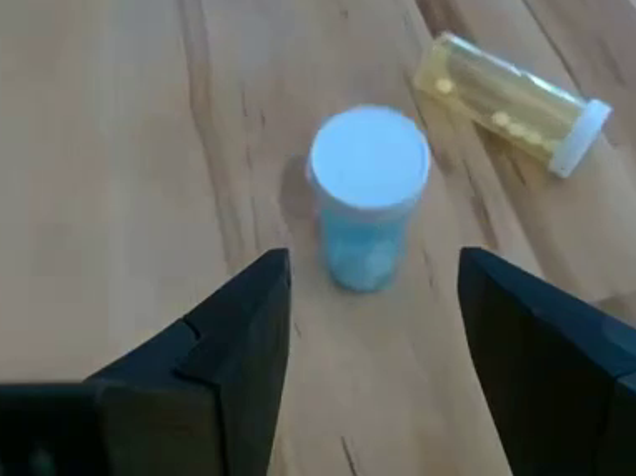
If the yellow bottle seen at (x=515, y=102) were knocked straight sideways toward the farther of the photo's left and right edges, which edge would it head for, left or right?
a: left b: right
a
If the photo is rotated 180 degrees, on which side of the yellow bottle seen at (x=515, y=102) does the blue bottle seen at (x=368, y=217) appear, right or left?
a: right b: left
a
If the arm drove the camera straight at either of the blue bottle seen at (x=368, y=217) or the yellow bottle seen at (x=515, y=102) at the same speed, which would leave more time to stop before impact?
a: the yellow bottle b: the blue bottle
a
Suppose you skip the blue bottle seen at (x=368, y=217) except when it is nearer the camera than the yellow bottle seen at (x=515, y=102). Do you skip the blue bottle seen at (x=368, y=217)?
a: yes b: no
b
